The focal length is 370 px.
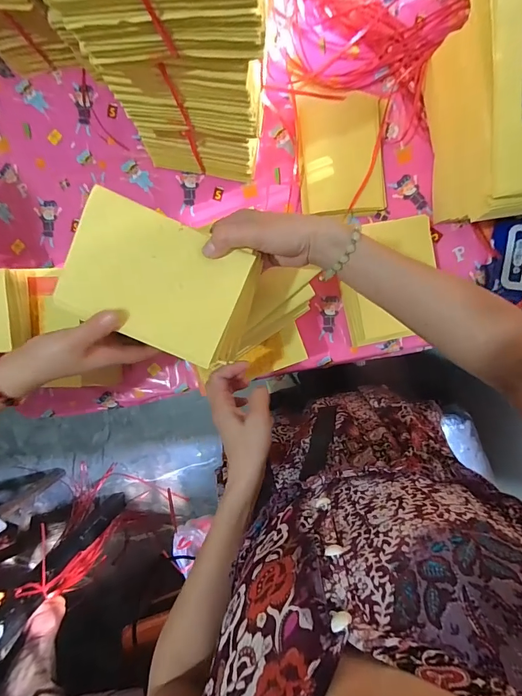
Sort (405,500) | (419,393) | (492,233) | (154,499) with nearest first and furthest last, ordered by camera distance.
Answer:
(405,500) < (492,233) < (419,393) < (154,499)

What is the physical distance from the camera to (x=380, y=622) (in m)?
0.195

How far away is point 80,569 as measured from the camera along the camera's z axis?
100.4 centimetres

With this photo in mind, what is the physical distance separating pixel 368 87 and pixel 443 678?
71.5 centimetres

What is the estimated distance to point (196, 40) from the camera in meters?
0.338

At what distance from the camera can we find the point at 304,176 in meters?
0.595

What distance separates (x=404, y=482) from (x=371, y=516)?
0.046m

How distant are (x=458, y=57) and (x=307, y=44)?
0.756 ft

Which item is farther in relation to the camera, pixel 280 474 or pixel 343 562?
pixel 280 474

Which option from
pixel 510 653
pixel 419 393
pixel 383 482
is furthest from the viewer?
pixel 419 393

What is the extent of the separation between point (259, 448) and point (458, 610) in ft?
0.724

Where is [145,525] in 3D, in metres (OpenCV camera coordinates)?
(-0.457, 0.703, 1.388)

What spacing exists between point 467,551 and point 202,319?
273mm

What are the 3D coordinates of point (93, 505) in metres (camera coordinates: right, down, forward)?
(-0.644, 0.609, 1.348)

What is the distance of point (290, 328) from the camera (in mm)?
524

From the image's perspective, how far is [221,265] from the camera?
35.6cm

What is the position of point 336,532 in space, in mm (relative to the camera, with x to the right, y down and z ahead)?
(55, 137, 262)

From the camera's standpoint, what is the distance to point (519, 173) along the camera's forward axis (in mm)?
451

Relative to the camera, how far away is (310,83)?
588 mm

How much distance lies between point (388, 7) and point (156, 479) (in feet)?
4.691

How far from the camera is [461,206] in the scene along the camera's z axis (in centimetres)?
53.3

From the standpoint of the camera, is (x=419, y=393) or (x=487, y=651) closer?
(x=487, y=651)
